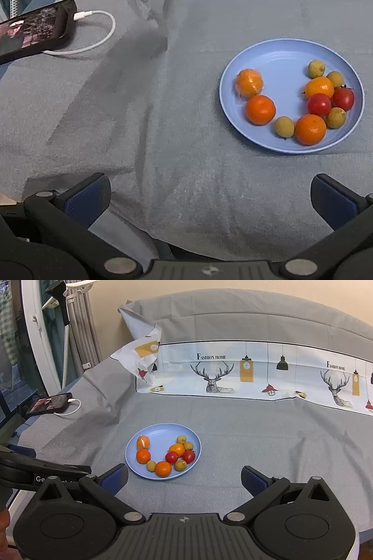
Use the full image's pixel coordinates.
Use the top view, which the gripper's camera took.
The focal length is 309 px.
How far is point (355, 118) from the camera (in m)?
0.361
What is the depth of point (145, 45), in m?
0.424
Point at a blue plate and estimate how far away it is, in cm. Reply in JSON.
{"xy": [255, 57], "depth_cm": 45.3}
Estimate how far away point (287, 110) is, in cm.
40.0
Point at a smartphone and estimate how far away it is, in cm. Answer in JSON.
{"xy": [21, 36], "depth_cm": 30.7}
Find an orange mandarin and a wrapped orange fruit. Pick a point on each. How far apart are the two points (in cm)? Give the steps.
Orange mandarin: at (260, 110), depth: about 37.9 cm
Wrapped orange fruit: at (249, 82), depth: about 40.2 cm
Offset across the image: about 3.6 cm
Depth offset = 40.2 - 37.9 = 2.3 cm
Straight-line distance = sqrt(offset across the image^2 + depth offset^2) = sqrt(3.6^2 + 2.3^2) = 4.3 cm
